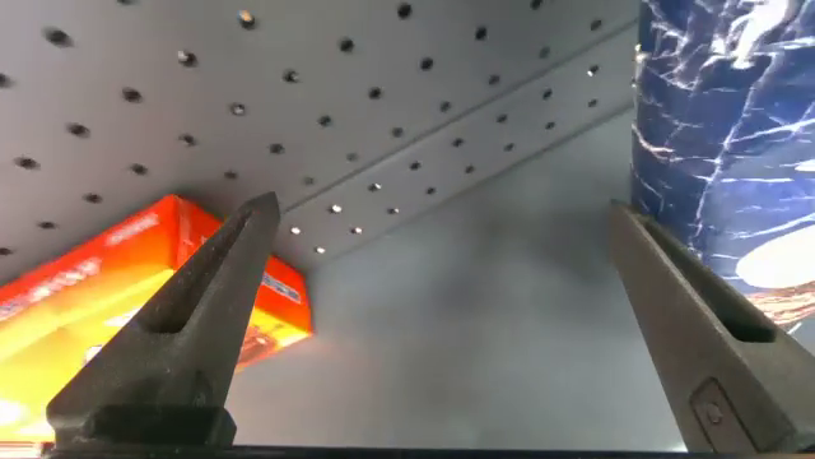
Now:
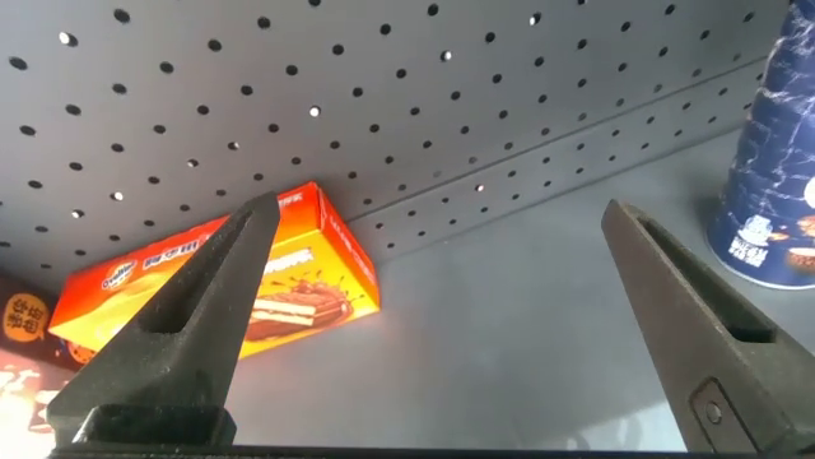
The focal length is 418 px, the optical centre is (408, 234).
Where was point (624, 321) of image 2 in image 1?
[616, 331]
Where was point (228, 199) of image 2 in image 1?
[64, 231]
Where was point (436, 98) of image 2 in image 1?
[316, 54]
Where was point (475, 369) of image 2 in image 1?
[428, 407]
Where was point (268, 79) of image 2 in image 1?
[28, 59]
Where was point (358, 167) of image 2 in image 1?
[236, 164]
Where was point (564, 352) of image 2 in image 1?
[540, 379]
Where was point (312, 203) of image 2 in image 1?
[167, 227]
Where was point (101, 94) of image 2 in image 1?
out of view
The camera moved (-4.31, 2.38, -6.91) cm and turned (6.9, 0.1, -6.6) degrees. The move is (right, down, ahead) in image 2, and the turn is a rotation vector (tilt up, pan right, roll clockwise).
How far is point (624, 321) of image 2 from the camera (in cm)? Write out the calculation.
Match in image 1: (616, 331)
Lens distortion: small
Corrected for the turn = (616, 331) rotated by (-6.9, -0.1, 6.6) degrees = (607, 410)
Disparity in y = 410 − 321 = 89 px
Pixels from centre = 410 − 234 = 176 px
Depth = (focal length × move down − pixels from centre × move ahead) ÷ disparity = (418 × 2.38 − 176 × (-6.91)) ÷ 89 = (994.84 − (-1216.16)) ÷ 89 = 2211 ÷ 89 = 24.8 cm
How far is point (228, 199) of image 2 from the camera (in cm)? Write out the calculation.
Match in image 1: (64, 231)
Lens distortion: small
Corrected for the turn = (64, 231) rotated by (-6.9, -0.1, 6.6) degrees = (62, 242)
Disparity in x = 62 − 228 = -166 px
Pixels from centre = 62 − 408 = -346 px
Depth = (focal length × move right − pixels from centre × move ahead) ÷ disparity = (418 × (-4.31) − (-346) × (-6.91)) ÷ (-166) = (-1801.58 − 2390.86) ÷ (-166) = -4192.44 ÷ (-166) = 25.3 cm
